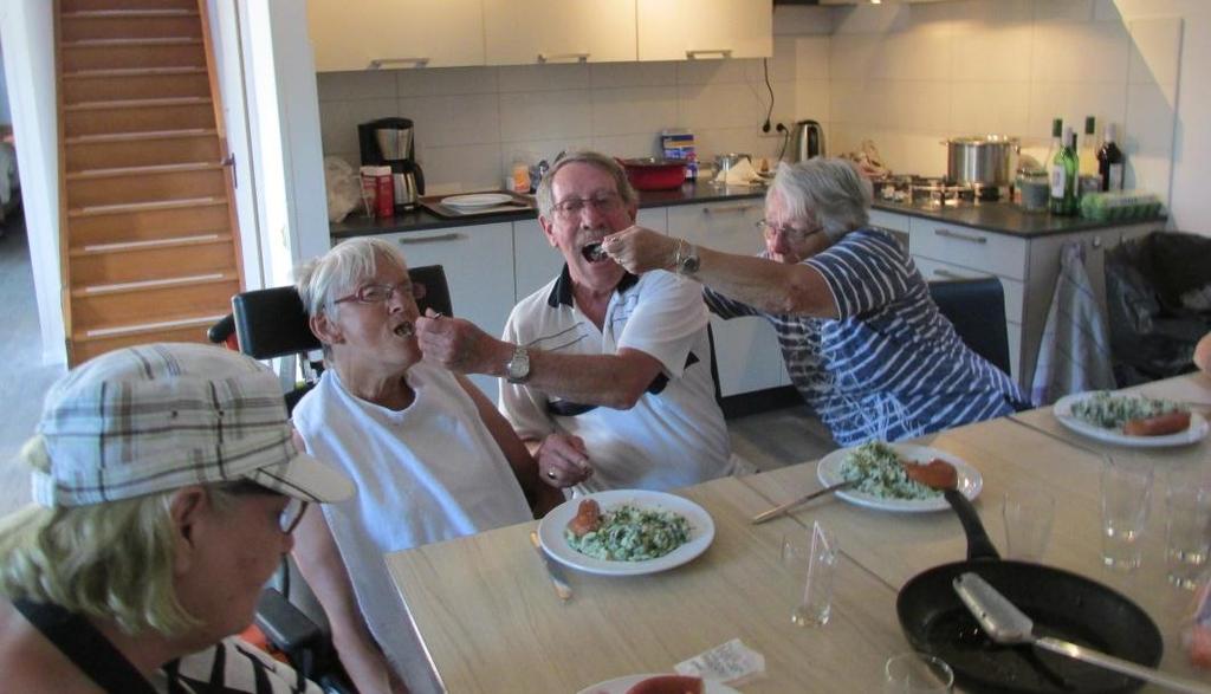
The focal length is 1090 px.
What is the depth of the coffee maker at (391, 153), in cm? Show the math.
Endpoints: (382, 117), (400, 210)
True size ≈ 36.1 cm
Size in pixels = sqrt((400 - 382)^2 + (210 - 117)^2) = 95 px
Depth = focal length * true size / size in pixels = 1090 * 36.1 / 95 = 414.2 cm
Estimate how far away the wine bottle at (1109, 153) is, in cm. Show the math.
Endpoints: (1108, 124), (1113, 189)
True size ≈ 23.4 cm
Size in pixels = sqrt((1113 - 1108)^2 + (189 - 124)^2) = 65 px
Depth = focal length * true size / size in pixels = 1090 * 23.4 / 65 = 392.4 cm
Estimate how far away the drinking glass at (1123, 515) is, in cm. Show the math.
Endpoints: (1125, 464), (1125, 571)
True size ≈ 15.5 cm
Size in pixels = 571 - 464 = 107 px
Depth = focal length * true size / size in pixels = 1090 * 15.5 / 107 = 157.9 cm
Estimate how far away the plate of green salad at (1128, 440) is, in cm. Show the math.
Endpoints: (1051, 408), (1210, 429)
True size ≈ 30.8 cm
Size in pixels = sqrt((1210 - 1051)^2 + (429 - 408)^2) = 160 px
Depth = focal length * true size / size in pixels = 1090 * 30.8 / 160 = 209.8 cm
